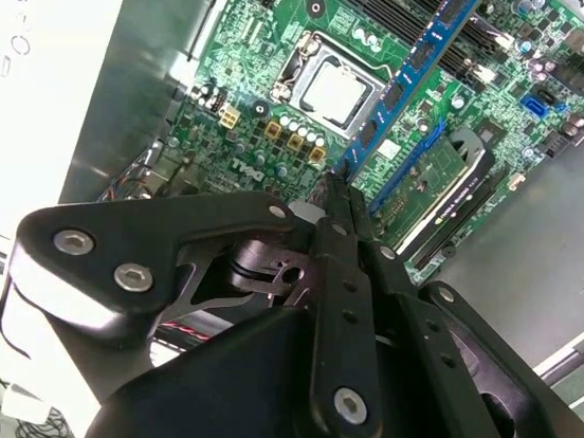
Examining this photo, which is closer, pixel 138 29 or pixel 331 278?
pixel 331 278

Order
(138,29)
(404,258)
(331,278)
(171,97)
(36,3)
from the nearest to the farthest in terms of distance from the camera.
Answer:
(331,278) → (36,3) → (138,29) → (404,258) → (171,97)

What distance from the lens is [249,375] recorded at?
7.0cm

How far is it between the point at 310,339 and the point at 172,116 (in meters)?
0.26

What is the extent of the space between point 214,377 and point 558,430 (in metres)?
0.07

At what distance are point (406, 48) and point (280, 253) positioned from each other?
0.21 metres

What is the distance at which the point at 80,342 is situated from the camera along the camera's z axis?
0.07m

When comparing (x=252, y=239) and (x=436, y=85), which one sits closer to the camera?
(x=252, y=239)

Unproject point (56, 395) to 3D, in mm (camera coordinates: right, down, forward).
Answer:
(-41, 31, 73)

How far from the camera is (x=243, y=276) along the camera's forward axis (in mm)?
118

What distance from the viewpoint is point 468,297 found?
0.995 ft

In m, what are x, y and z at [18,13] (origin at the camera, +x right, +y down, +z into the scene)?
(-0.091, -0.069, 0.144)

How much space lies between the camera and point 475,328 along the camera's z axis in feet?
0.36

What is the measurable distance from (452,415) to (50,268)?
0.07 metres

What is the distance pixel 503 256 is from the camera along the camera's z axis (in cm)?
29.3

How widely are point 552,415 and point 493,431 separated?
2.6 centimetres

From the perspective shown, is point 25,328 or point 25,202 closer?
point 25,328

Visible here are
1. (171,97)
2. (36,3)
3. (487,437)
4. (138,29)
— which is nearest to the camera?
(487,437)

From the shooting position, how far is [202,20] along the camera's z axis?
10.71 inches

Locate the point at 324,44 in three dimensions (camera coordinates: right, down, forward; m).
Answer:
(0.021, -0.112, 0.271)

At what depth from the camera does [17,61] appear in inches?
5.98

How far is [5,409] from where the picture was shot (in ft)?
0.92

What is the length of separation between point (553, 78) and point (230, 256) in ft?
0.86
